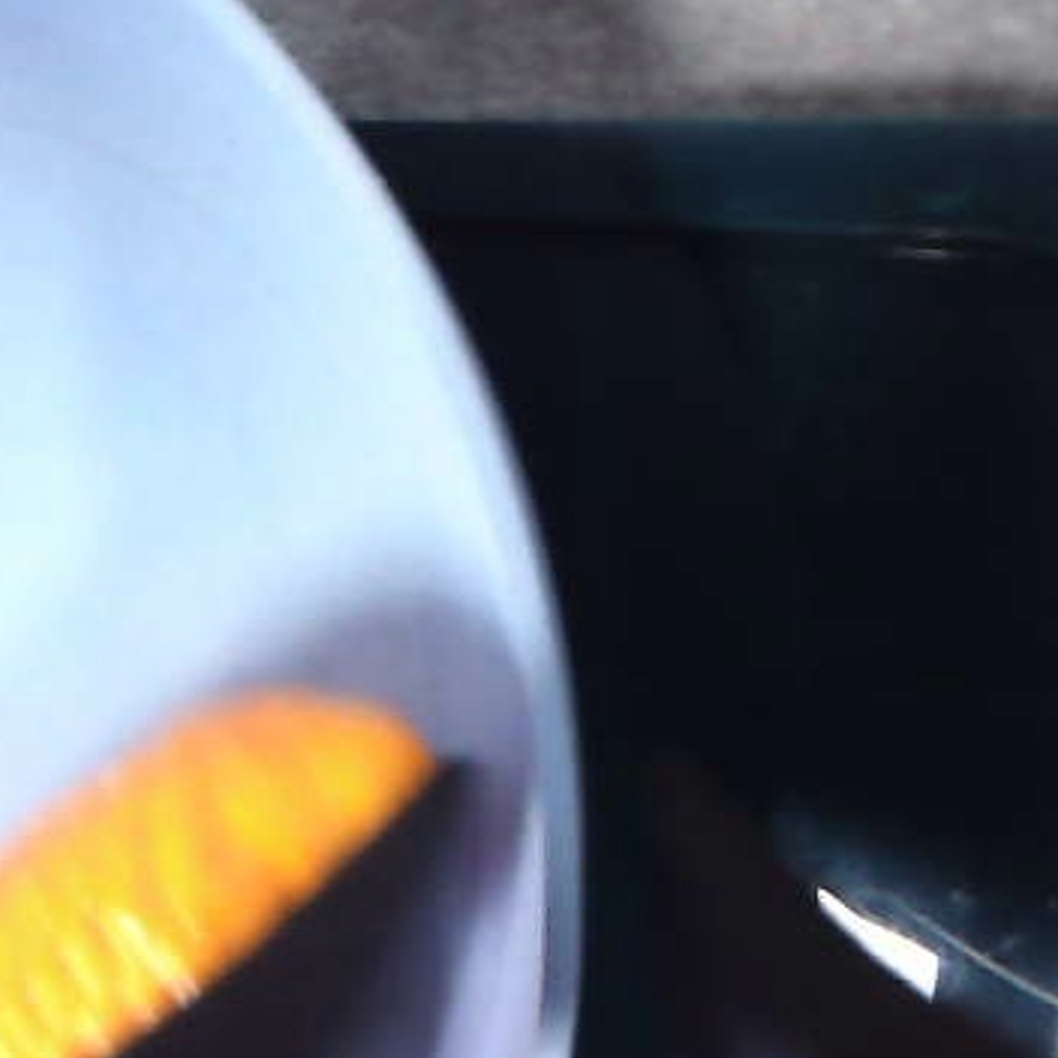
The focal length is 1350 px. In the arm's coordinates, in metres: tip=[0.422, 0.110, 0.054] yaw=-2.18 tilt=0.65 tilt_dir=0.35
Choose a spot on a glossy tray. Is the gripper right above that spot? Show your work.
Glossy tray: pixel (924, 599)
Going straight down, the gripper lands at: (566, 796)
Offset right in the picture ≈ 0.028 m
Offset up in the picture ≈ 0.018 m
Picture right, in the arm's axes = (cos(yaw), sin(yaw)) = (cos(-2.18), sin(-2.18)) = (-0.572, -0.820)
Picture up, in the arm's axes = (-sin(yaw), cos(yaw)) = (0.820, -0.572)
Move = offset right * picture right + offset up * picture up = 0.028 * (-0.572, -0.820) + 0.018 * (0.820, -0.572) = (-0.001, -0.033) m
New position = tip + move = (0.422, 0.110) + (-0.001, -0.033) = (0.421, 0.077) m
Distance to move = sqrt((-0.001)^2 + (-0.033)^2) = 0.033 m
Lined up (within 0.02 m)? 0.033 >= 0.02, so no
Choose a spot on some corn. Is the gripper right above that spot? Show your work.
Corn: pixel (85, 930)
Going straight down, the gripper lands at: (566, 796)
Offset right in the picture ≈ -0.029 m
Offset up in the picture ≈ -0.009 m
Picture right, in the arm's axes = (cos(yaw), sin(yaw)) = (cos(-2.18), sin(-2.18)) = (-0.572, -0.820)
Picture up, in the arm's axes = (-sin(yaw), cos(yaw)) = (0.820, -0.572)
Move = offset right * picture right + offset up * picture up = -0.029 * (-0.572, -0.820) + (-0.009) * (0.820, -0.572) = (0.009, 0.029) m
New position = tip + move = (0.422, 0.110) + (0.009, 0.029) = (0.431, 0.139) m
Distance to move = sqrt(0.009^2 + 0.029^2) = 0.030 m
Lined up (within 0.02 m)? 0.030 >= 0.02, so no
